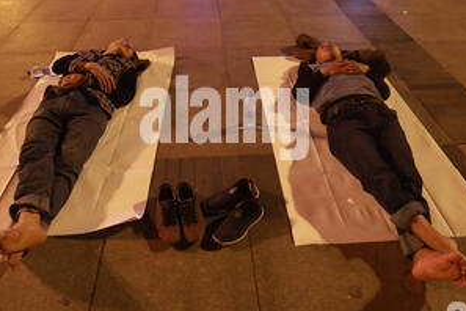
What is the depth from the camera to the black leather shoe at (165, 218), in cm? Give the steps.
Edge pixels: (164, 182), (172, 245)
Actual span across the line of sight ≈ 41.0 cm
Apparent span = √((172 - 164)² + (245 - 182)²) = 64 px
Focal length ≈ 350 px
Depth = focal length × actual span / apparent span = 350 × 41.0 / 64 = 224.2 cm
